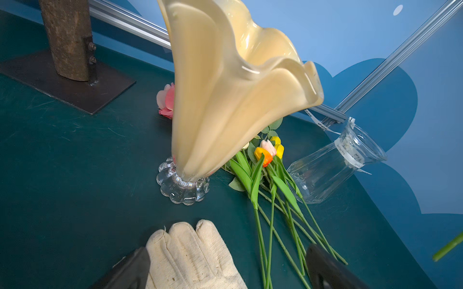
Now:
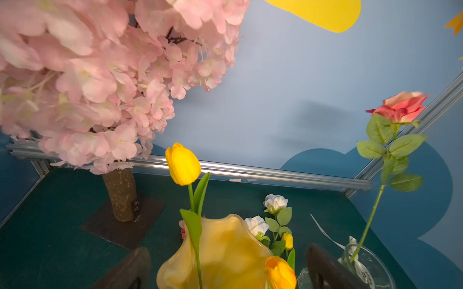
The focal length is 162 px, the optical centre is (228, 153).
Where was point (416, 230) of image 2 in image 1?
hidden
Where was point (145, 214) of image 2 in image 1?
[107, 83]
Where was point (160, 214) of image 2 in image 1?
[129, 89]
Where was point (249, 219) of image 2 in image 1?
hidden
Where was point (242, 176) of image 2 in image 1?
hidden
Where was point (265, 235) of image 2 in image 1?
[258, 135]
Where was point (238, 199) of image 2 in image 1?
hidden
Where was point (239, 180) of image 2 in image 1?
hidden
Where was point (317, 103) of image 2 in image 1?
out of view
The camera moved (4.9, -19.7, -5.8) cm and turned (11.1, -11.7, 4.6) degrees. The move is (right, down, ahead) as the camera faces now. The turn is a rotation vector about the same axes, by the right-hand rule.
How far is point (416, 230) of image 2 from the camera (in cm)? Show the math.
In image 1: hidden, so can't triangulate
Depth ≈ 54.0 cm
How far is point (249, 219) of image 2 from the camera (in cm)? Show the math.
In image 1: hidden, so can't triangulate
Depth ≈ 44.4 cm
